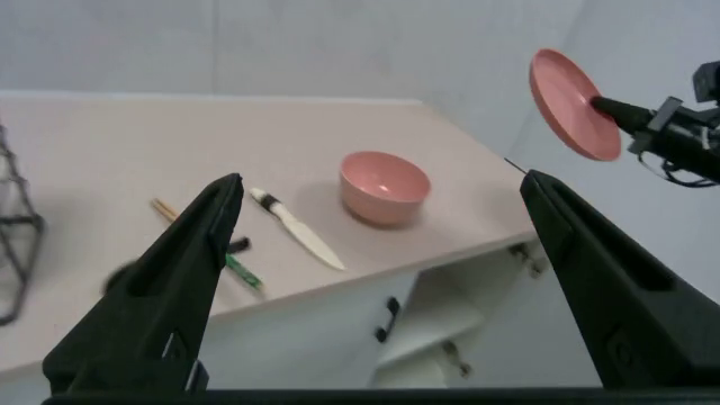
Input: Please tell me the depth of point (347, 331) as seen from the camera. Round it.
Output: Around 23 in
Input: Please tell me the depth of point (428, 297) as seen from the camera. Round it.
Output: Around 38 in
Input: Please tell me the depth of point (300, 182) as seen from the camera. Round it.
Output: Around 25 in
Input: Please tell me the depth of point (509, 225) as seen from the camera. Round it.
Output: Around 26 in
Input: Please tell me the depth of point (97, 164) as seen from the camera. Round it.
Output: Around 22 in
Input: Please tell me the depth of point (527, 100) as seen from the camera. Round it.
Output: Around 57 in
